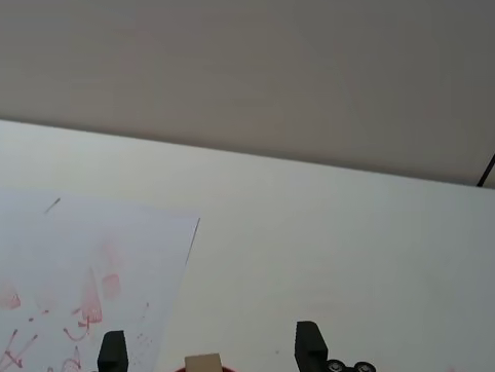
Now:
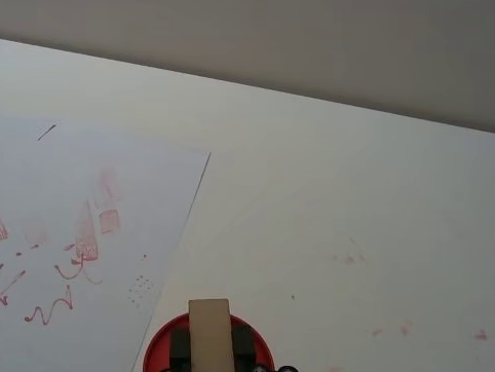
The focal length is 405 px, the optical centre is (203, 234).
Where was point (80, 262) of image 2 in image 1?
[86, 324]
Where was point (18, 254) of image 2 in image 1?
[31, 319]
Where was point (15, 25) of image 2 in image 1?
[21, 109]
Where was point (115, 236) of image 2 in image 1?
[117, 299]
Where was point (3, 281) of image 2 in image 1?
[18, 345]
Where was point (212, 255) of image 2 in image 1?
[204, 311]
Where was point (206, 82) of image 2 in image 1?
[193, 152]
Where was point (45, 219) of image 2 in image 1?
[53, 286]
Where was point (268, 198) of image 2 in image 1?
[252, 256]
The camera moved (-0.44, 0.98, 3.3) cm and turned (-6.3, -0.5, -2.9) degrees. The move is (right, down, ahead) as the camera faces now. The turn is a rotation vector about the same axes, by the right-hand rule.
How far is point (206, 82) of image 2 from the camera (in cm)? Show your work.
In image 1: (193, 152)
Lens distortion: small
Without the rotation = (193, 152) rotated by (6.3, 0.5, 2.9) degrees = (202, 104)
Disparity in y = 104 - 82 = 22 px
Pixels from centre = 104 - 234 = -130 px
Depth = (focal length * move down - pixels from centre * move ahead) / disparity = (405 * 0.98 - (-130) * 3.3) / 22 = (396.9 - (-429)) / 22 = 825.9 / 22 = 37.5 cm
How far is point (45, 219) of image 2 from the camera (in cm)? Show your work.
In image 1: (53, 286)
Lens distortion: small
Without the rotation = (53, 286) rotated by (6.3, 0.5, 2.9) degrees = (57, 234)
Disparity in y = 234 - 219 = 15 px
Pixels from centre = 234 - 234 = 0 px
Depth = (focal length * move down - pixels from centre * move ahead) / disparity = (405 * 0.98 - 0 * 3.3) / 15 = (396.9 - 0) / 15 = 396.9 / 15 = 26.5 cm
